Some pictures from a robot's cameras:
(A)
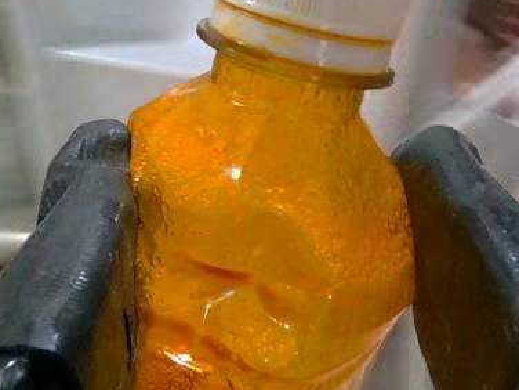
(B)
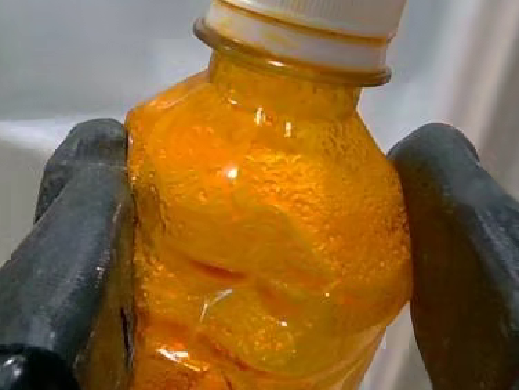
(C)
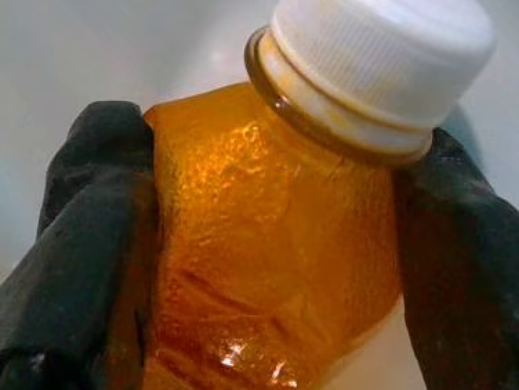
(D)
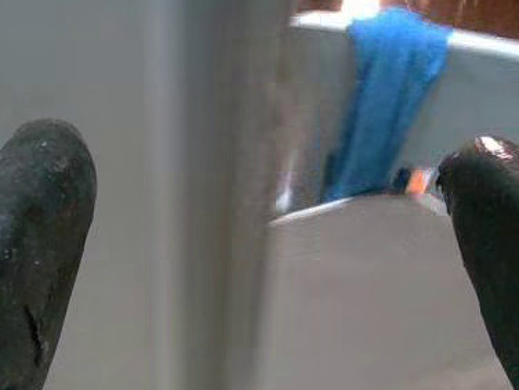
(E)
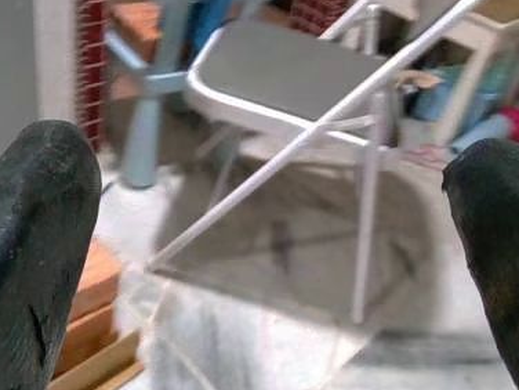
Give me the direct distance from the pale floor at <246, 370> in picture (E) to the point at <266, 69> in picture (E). That's roughly 20.8 in.
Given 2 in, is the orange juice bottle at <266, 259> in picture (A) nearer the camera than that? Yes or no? No.
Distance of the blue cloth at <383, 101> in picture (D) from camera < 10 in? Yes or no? No.
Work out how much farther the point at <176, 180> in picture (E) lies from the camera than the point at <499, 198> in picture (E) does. Estimated 49.3 in.
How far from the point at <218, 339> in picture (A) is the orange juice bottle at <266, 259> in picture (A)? Around 0.6 in.
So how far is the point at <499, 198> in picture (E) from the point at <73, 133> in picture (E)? Around 2.7 in, point to point.
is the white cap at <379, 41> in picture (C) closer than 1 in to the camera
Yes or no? No.
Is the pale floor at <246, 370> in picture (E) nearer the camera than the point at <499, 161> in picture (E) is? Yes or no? No.
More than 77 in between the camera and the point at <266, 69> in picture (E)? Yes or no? No.
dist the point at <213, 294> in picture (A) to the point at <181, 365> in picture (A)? Around 0.5 in.
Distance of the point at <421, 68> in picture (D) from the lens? Estimated at 25.3 in.
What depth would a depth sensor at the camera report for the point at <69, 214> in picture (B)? Depth: 2.7 in.
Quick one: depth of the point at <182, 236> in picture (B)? Roughly 3.0 in from the viewpoint.
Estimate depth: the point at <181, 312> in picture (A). Roughly 3.2 in from the viewpoint.
